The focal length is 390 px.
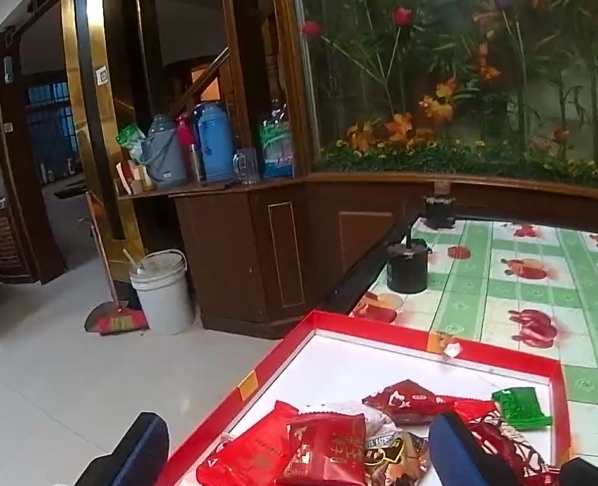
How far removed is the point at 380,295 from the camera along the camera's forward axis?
0.522 metres

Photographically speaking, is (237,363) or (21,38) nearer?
(237,363)

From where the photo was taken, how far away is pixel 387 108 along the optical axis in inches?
58.61

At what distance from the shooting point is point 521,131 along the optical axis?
51.32 inches

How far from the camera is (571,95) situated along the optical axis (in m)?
1.168

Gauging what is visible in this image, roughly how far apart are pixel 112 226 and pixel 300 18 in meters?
1.537

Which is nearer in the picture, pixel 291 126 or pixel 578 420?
pixel 578 420

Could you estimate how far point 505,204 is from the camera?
1.332 m

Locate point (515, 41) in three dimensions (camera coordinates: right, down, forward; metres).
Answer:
(0.801, -0.805, 1.177)

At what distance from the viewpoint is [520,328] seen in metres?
0.404

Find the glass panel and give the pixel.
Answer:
[506,54]

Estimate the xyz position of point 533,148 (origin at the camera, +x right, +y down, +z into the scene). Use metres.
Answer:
(0.898, -0.405, 1.298)

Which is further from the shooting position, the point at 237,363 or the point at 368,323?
the point at 237,363

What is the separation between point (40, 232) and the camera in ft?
10.446

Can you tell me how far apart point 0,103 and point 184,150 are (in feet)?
7.978

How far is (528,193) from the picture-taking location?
1.282m

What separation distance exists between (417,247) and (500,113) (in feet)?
3.701

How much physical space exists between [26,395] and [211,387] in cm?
105.0
